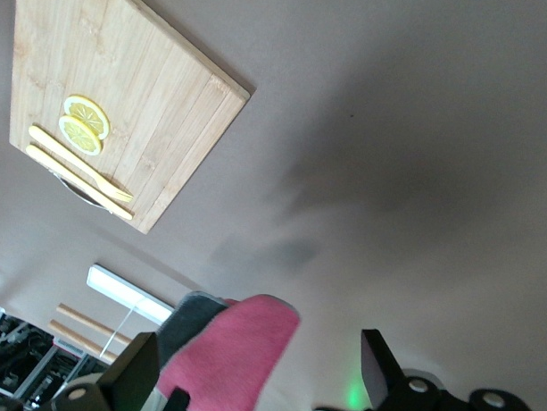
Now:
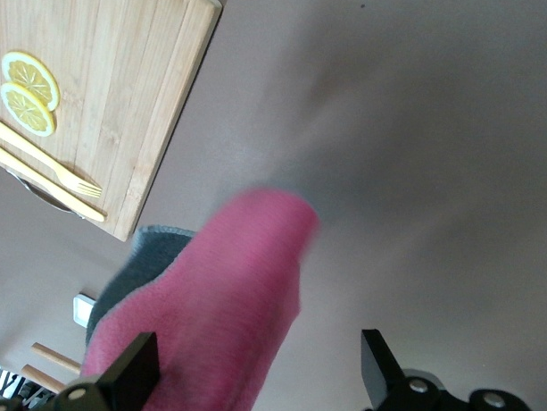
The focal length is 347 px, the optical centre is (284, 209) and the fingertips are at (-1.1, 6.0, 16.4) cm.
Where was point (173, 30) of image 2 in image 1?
[212, 109]
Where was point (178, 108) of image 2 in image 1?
[206, 155]
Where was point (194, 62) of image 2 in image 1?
[224, 130]
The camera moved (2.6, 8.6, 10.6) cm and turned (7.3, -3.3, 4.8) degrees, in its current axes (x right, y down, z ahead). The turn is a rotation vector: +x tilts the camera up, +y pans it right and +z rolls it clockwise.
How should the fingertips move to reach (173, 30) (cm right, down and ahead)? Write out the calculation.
Match in image 1: (212, 109)
Lens distortion: small
Without the rotation = (212, 109) rotated by (-7.3, 3.3, -4.8) degrees = (228, 161)
Parallax in y = 161 - 30 = 131 px
Pixels from centre = 161 - 209 = -48 px
Depth = (focal length × move down - pixels from centre × move ahead) / parallax = (347 × 8.6 - (-48) × 10.6) / 131 = (2984.2 - (-508.8)) / 131 = 3493 / 131 = 26.7 cm
Right of the camera ≈ -8.6 cm
Down from the camera ≈ -14.0 cm
Offset = (right, down, depth) - fingertips = (-8.6, -14.0, 26.7) - (-1.1, 6.0, 16.4) = (-7.5, -20.0, 10.3) cm
Between the fingers? no
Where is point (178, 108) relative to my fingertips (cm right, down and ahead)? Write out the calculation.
Match in image 1: (206, 155)
Lens distortion: small
Without the rotation = (206, 155) rotated by (-7.3, 3.3, -4.8) degrees = (225, 206)
Parallax in y = 206 - 108 = 98 px
Pixels from centre = 206 - 209 = -3 px
Depth = (focal length × move down - pixels from centre × move ahead) / parallax = (347 × 8.6 - (-3) × 10.6) / 98 = (2984.2 - (-31.8)) / 98 = 3016 / 98 = 30.8 cm
Right of the camera = (x - centre x) × depth / focal length = (178 - 284) × 30.8 / 347 = -9.4 cm
Down from the camera = (y - centre y) × depth / focal length = (108 - 209) × 30.8 / 347 = -9.0 cm
Offset = (right, down, depth) - fingertips = (-9.4, -9.0, 30.8) - (-1.1, 6.0, 16.4) = (-8.3, -15.0, 14.4) cm
Between the fingers? no
